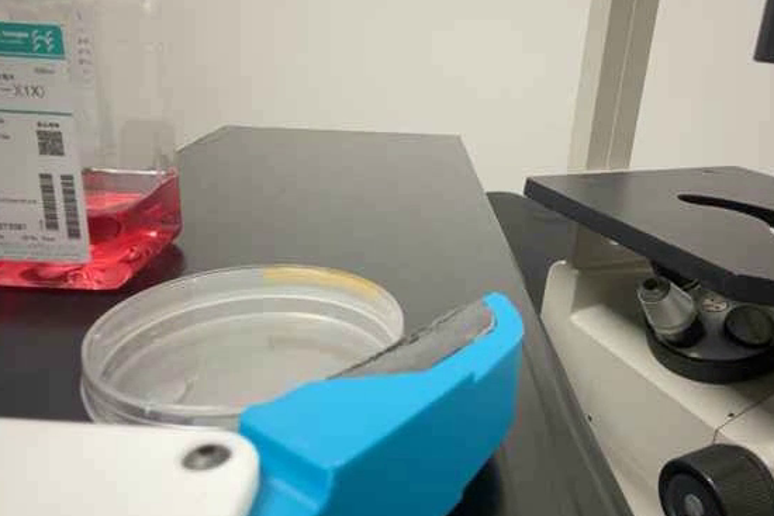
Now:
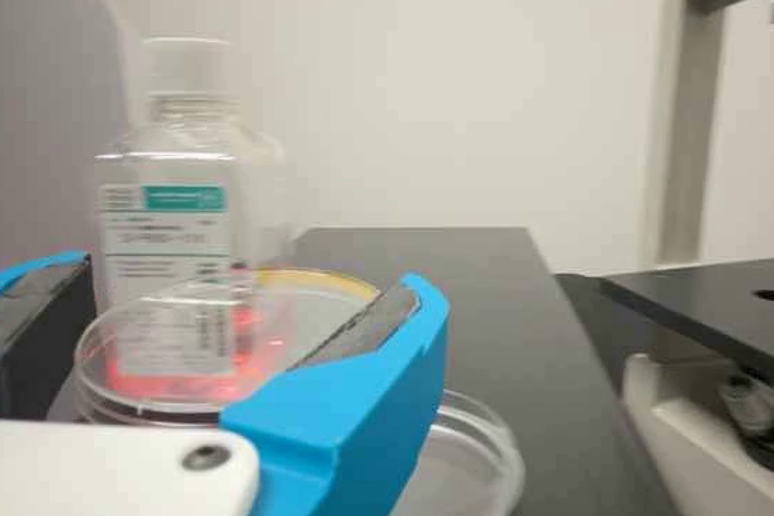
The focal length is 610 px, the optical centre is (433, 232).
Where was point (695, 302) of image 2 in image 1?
[620, 204]
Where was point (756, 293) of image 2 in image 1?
[682, 197]
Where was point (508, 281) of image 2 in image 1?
[431, 185]
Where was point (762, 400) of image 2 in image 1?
[676, 304]
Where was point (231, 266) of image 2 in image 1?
[78, 128]
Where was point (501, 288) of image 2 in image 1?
[422, 191]
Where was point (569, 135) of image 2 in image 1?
[509, 48]
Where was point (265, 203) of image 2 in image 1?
[128, 58]
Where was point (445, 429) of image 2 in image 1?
[337, 324]
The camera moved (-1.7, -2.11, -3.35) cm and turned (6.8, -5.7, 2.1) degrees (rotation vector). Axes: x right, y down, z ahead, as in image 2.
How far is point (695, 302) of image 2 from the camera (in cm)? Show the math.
In image 1: (620, 204)
Lens distortion: small
With the camera's turn undone = (620, 204) rotated by (-6.8, 5.7, -2.1) degrees = (689, 269)
Disparity in y = 269 - 302 = -33 px
Pixels from centre = 269 - 232 = 37 px
Depth = (focal length × move down - pixels from centre × move ahead) / disparity = (610 × (-2.11) - 37 × (-3.35)) / (-33) = (-1287.1 - (-123.95)) / (-33) = -1163.15 / (-33) = 35.2 cm
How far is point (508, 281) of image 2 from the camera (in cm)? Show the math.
In image 1: (431, 185)
Lens distortion: small
With the camera's turn undone = (431, 185) rotated by (-6.8, 5.7, -2.1) degrees = (491, 256)
Disparity in y = 256 - 281 = -25 px
Pixels from centre = 256 - 232 = 24 px
Depth = (focal length × move down - pixels from centre × move ahead) / disparity = (610 × (-2.11) - 24 × (-3.35)) / (-25) = (-1287.1 - (-80.4)) / (-25) = -1206.7 / (-25) = 48.3 cm
